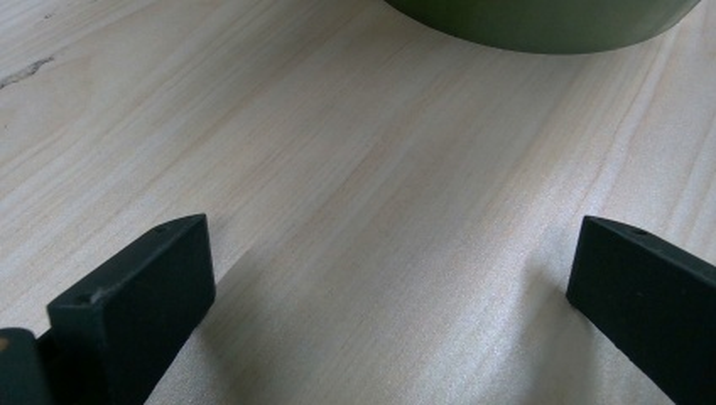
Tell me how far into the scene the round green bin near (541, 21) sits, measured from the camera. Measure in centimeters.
approximately 11.9 centimeters

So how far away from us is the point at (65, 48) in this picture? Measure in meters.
approximately 0.139 meters

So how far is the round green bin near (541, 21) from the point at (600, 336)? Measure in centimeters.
approximately 9.7 centimeters

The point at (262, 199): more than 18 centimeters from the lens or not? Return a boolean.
false

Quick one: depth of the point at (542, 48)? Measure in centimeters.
approximately 13.2 centimeters

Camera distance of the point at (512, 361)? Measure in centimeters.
approximately 9.0 centimeters

